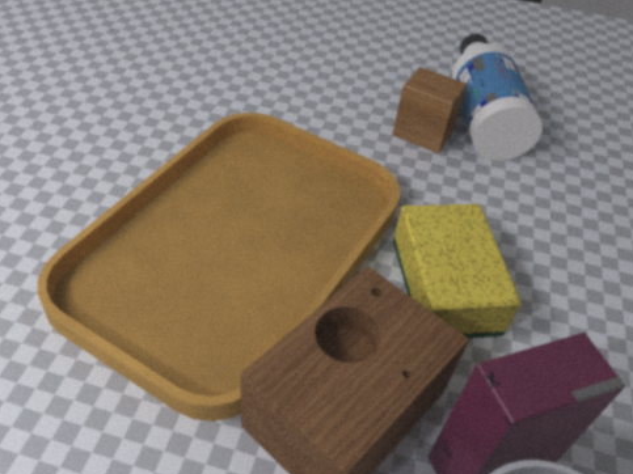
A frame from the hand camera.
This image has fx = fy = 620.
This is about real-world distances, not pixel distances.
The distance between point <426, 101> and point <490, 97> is 58 mm.
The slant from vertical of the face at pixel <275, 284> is 90°.
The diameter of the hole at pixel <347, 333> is 38 mm.
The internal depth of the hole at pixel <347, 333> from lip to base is 22 mm.
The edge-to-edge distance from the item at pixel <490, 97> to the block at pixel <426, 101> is 6 mm.
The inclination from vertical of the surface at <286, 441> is 0°.
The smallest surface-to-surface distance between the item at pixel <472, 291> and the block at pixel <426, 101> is 103 mm.
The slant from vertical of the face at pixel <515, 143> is 0°.
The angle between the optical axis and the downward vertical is 42°.
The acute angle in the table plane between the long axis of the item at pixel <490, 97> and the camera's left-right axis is 88°.
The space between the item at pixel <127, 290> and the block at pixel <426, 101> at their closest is 66 mm.
